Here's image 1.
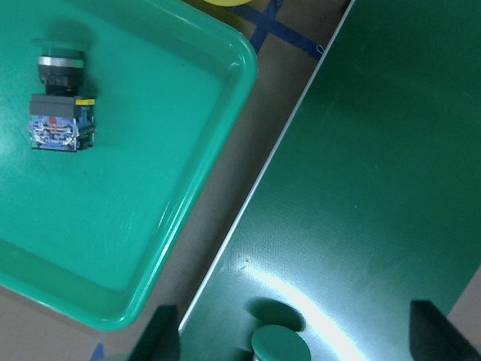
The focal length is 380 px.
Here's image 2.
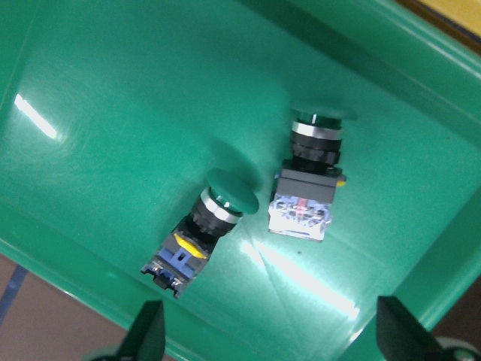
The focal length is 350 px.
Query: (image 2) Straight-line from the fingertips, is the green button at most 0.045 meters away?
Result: no
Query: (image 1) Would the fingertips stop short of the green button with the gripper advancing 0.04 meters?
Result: yes
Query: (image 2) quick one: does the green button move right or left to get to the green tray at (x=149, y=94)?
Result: left
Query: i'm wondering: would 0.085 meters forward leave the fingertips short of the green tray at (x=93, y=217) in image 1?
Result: yes
